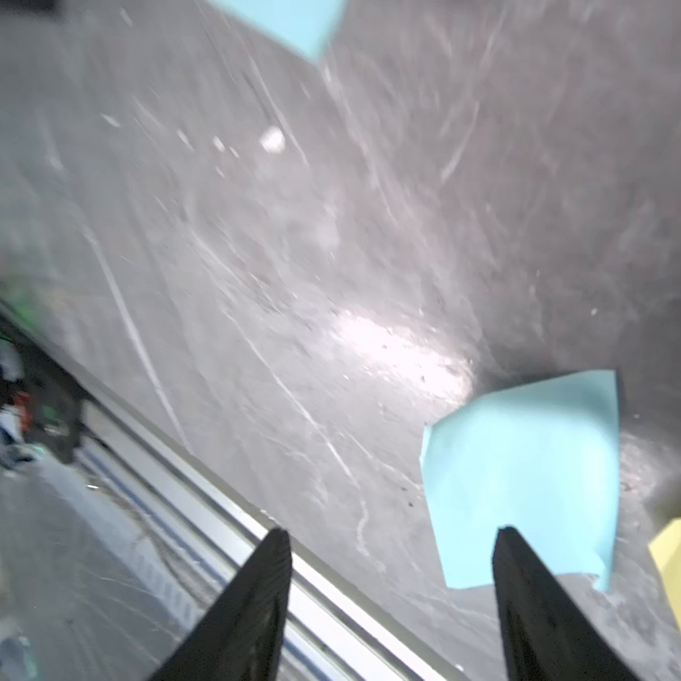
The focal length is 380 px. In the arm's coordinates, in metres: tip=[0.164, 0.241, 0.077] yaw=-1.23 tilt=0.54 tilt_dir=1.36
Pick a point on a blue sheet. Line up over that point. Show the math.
Blue sheet: pixel (520, 457)
Going straight down, the gripper lands at: (455, 442)
Gap right in the picture ≈ 0.024 m
Gap up in the picture ≈ -0.001 m
Picture right, in the arm's axes = (cos(yaw), sin(yaw)) = (cos(-1.23), sin(-1.23)) = (0.334, -0.942)
Picture up, in the arm's axes = (-sin(yaw), cos(yaw)) = (0.942, 0.334)
Move = gap right × picture right + gap up × picture up = 0.024 × (0.334, -0.942) + (-0.001) × (0.942, 0.334) = (0.007, -0.023) m
Target = tip + move = (0.164, 0.241) + (0.007, -0.023) = (0.171, 0.218) m
Distance to move = √(0.007² + (-0.023)²) = 0.024 m
Lined up before the move (within 0.02 m)? 0.024 ≥ 0.02, so no
